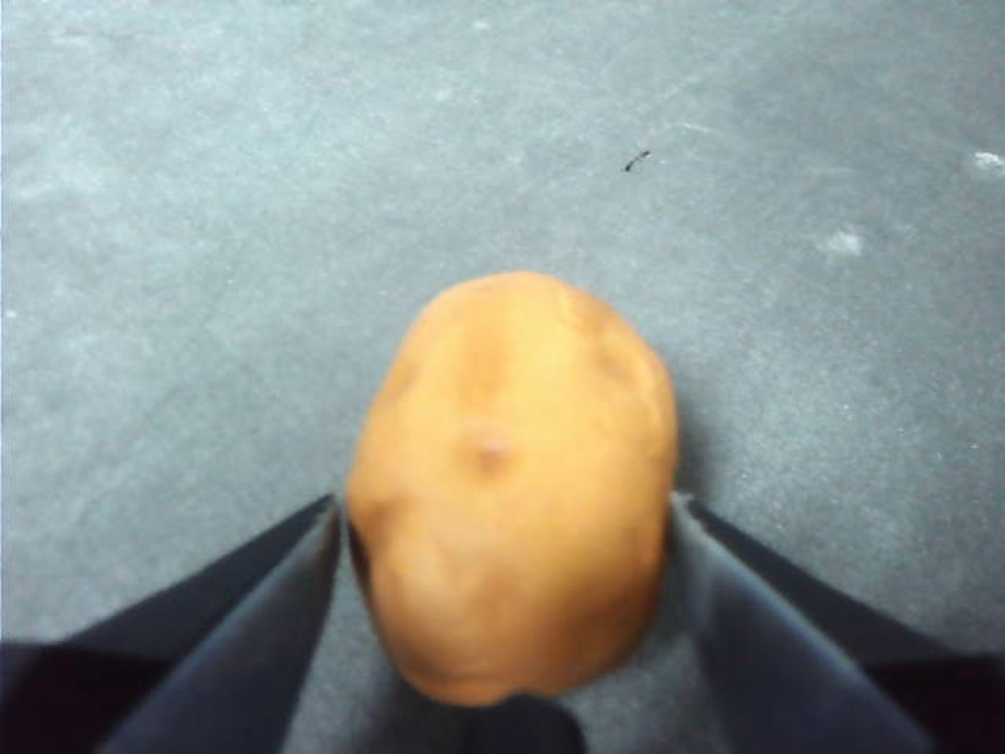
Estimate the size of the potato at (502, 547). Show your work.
Actual size: about 7.8 cm
Endpoints: (483, 703), (537, 273)
Size in pixels = sqrt((537 - 483)^2 + (703 - 273)^2) = 433 px
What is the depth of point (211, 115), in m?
0.27
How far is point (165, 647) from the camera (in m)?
0.08
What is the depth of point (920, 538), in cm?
15.9
